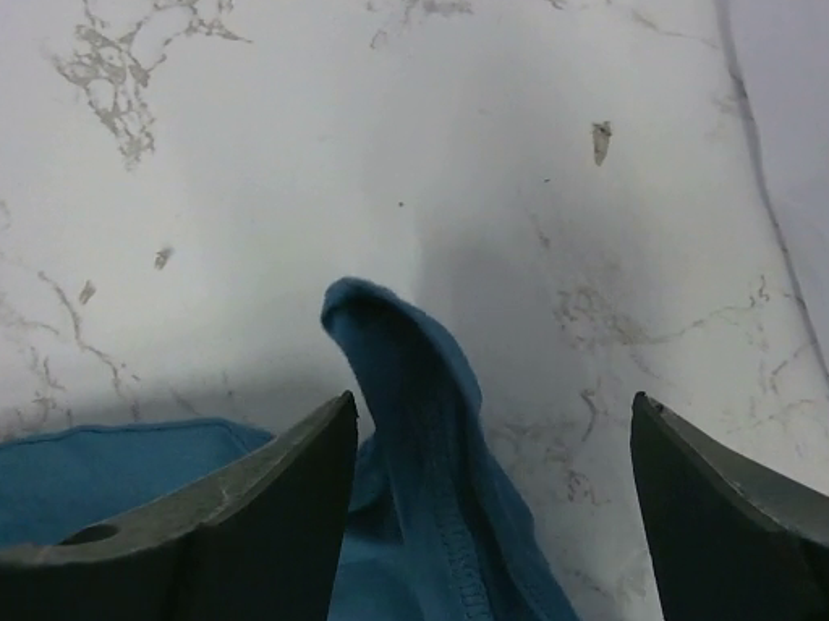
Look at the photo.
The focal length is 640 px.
**Say whether the blue cloth @ (450, 616) is less than 3 centimeters from the pincer tips. Reply YES or NO.**
NO

